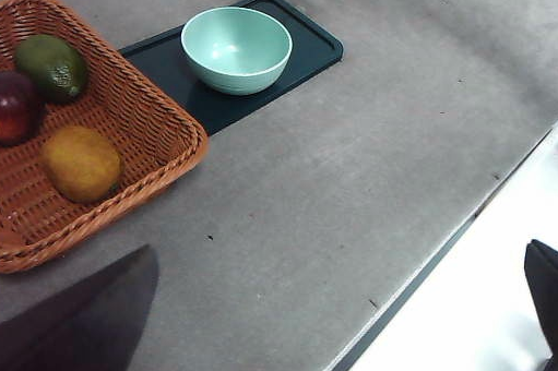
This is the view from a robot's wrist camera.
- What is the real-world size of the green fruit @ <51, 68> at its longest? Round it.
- 3 inches
